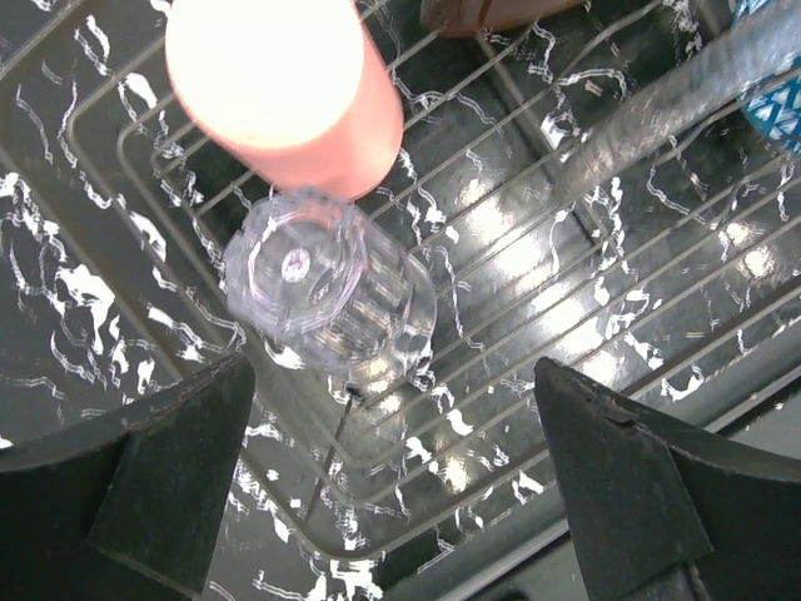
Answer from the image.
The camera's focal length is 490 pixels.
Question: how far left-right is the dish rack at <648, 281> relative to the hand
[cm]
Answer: Right: 15.9 centimeters.

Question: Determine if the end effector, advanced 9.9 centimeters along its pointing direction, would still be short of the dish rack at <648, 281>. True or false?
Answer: True.

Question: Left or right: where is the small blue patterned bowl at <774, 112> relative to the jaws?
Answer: Right.

